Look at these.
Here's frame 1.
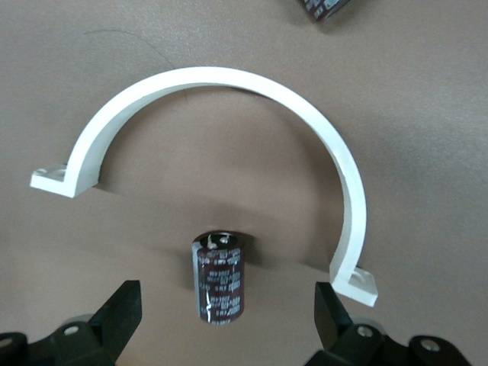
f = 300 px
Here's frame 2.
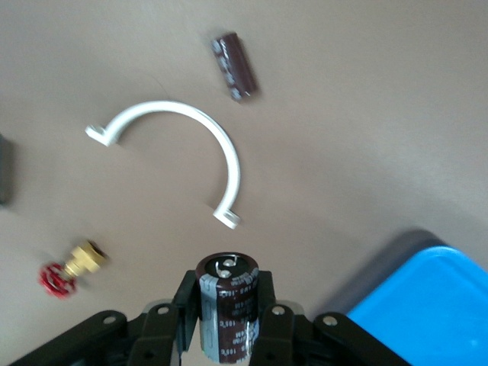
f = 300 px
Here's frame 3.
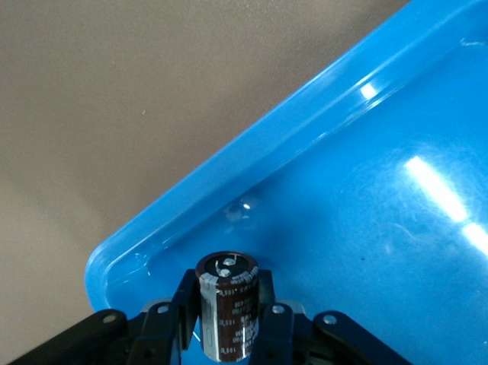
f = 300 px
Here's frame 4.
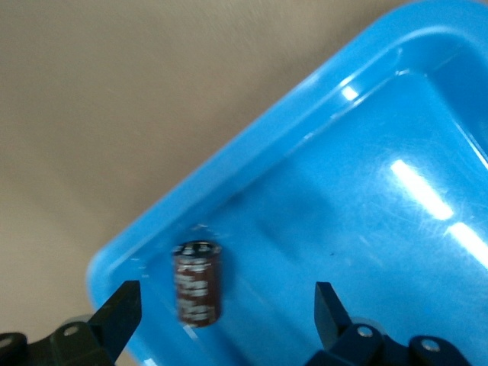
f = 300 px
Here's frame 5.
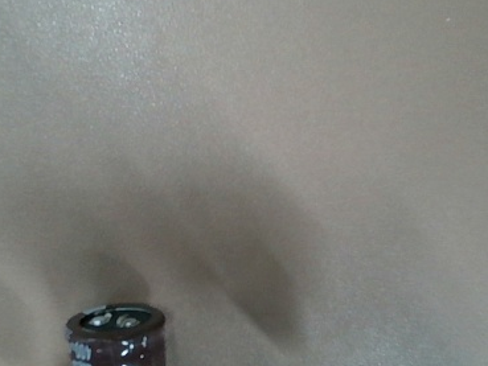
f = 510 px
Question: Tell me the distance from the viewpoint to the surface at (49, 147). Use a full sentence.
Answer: The depth of the surface at (49, 147) is 6.2 inches.

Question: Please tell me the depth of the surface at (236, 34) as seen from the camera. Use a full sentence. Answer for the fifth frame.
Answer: The depth at the surface at (236, 34) is 6.4 inches.

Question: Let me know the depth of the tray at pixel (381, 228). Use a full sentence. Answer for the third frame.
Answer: The tray at pixel (381, 228) has a depth from the camera of 5.8 inches.

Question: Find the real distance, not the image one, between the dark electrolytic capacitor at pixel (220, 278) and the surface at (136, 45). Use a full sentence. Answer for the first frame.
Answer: Between the dark electrolytic capacitor at pixel (220, 278) and the surface at (136, 45), the distance is 5.2 inches.

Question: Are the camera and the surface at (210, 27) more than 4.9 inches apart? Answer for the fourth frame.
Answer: yes

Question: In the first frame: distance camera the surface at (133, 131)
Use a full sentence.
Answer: The distance from the camera to the surface at (133, 131) is 6.7 inches.

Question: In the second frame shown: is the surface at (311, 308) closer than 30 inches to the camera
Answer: yes

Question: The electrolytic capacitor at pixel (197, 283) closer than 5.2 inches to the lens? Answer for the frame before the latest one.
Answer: no

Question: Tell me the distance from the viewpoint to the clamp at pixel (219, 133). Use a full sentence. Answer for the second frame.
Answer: The camera is separated from the clamp at pixel (219, 133) by 12.6 inches.

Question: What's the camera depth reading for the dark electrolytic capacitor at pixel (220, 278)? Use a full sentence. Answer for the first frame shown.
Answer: Measured from the camera, the dark electrolytic capacitor at pixel (220, 278) is 6.3 inches away.

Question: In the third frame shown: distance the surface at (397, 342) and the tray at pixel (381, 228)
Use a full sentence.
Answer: Measured point to point, the surface at (397, 342) and the tray at pixel (381, 228) are 2.7 inches apart.

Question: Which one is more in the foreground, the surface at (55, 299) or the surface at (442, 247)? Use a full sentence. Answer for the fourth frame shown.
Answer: Of the surface at (55, 299) and the surface at (442, 247), the shallower in depth is the surface at (442, 247).

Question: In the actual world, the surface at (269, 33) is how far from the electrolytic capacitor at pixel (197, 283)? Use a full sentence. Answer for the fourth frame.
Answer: The straight-line distance between the surface at (269, 33) and the electrolytic capacitor at pixel (197, 283) is 5.7 inches.

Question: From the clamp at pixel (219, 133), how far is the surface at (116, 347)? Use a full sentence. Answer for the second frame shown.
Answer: The estimated distance from the surface at (116, 347) to the clamp at pixel (219, 133) is 9.6 inches.

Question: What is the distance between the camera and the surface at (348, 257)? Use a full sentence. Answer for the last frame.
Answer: Along the camera's viewing axis, the surface at (348, 257) is 6.8 inches out.

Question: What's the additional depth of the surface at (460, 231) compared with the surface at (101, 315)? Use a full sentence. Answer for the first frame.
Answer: The range offset of the surface at (460, 231) beyond the surface at (101, 315) is 2.1 inches.

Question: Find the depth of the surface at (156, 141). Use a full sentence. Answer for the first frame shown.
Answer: The camera sees the surface at (156, 141) at a depth of 6.7 inches.

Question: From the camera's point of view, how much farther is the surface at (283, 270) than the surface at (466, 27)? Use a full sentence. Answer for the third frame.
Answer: Along the viewing axis, the surface at (283, 270) lies beyond the surface at (466, 27) by 2.2 inches.

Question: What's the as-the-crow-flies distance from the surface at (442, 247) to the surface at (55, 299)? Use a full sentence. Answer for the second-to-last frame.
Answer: Measured in 3D, the distance from the surface at (442, 247) to the surface at (55, 299) is 11.1 inches.

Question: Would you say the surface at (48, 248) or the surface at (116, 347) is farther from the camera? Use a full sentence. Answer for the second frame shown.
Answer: From the camera's viewpoint, the farther of the surface at (48, 248) and the surface at (116, 347) is the surface at (48, 248).

